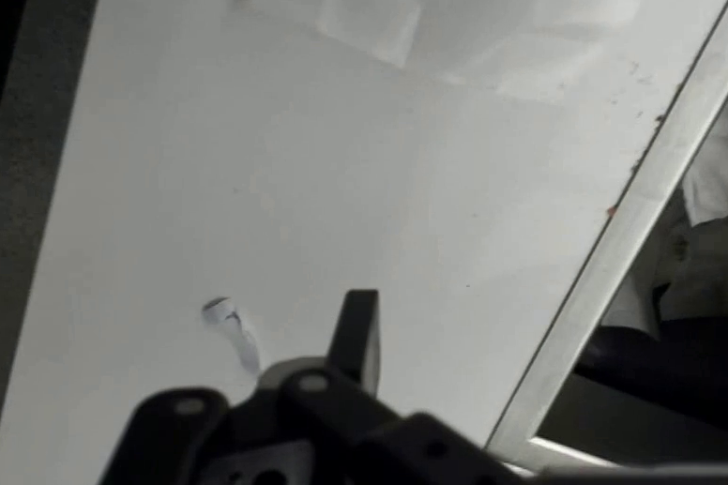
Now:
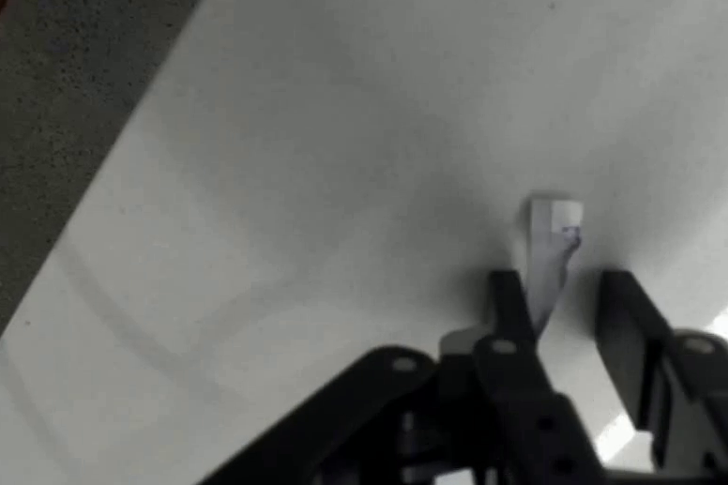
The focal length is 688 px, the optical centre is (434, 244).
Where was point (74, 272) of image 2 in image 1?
[24, 394]
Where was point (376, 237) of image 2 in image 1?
[187, 332]
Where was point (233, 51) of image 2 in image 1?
[70, 255]
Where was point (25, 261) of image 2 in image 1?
hidden
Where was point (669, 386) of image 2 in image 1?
on the gripper
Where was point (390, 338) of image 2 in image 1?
[217, 385]
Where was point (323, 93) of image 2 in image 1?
[128, 264]
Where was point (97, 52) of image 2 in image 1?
[39, 139]
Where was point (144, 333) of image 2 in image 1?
[76, 417]
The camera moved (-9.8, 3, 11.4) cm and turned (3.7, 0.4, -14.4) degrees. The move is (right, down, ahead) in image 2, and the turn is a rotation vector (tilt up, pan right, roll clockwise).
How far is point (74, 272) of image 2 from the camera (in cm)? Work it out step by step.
Match in image 1: (24, 394)
Lens distortion: small
Corrected for the turn = (24, 394) rotated by (-3.7, -0.4, 14.4) degrees = (-18, 332)
Shift in x = -18 - 74 = -92 px
Pixels from centre = -18 - 434 = -452 px
Depth = (focal length * move right - pixels from centre * move ahead) / shift = (688 * (-9.8) - (-452) * 11.4) / (-92) = (-6742.4 - (-5152.8)) / (-92) = -1589.6 / (-92) = 17.3 cm
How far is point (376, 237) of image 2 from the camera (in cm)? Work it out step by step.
Match in image 1: (187, 332)
Lens distortion: small
Corrected for the turn = (187, 332) rotated by (-3.7, -0.4, 14.4) degrees = (160, 312)
Shift in x = 160 - 376 = -216 px
Pixels from centre = 160 - 434 = -274 px
Depth = (focal length * move right - pixels from centre * move ahead) / shift = (688 * (-9.8) - (-274) * 11.4) / (-216) = (-6742.4 - (-3123.6)) / (-216) = -3618.8 / (-216) = 16.8 cm
